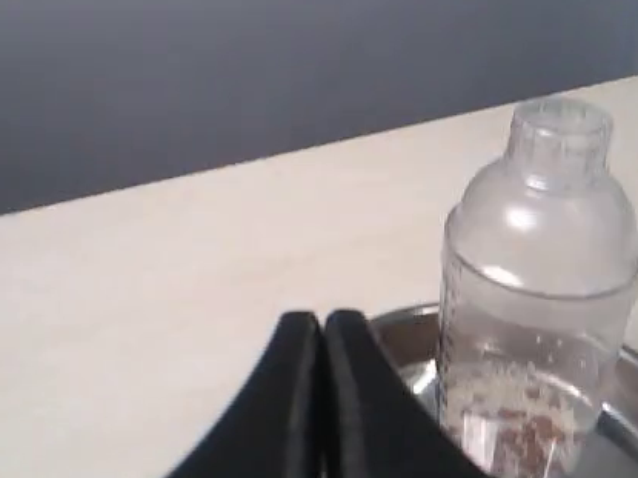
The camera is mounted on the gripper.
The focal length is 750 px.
Taking depth into account, the surface at column 351, row 298 and the surface at column 308, row 219 are 11.2 cm apart.
The camera's distance to the surface at column 308, row 219 is greater than its distance to the surface at column 331, row 298 by 8.8 cm.
The range from the camera to the surface at column 289, row 271 is 57.7 cm.
The surface at column 351, row 298 is at a depth of 54.8 cm.
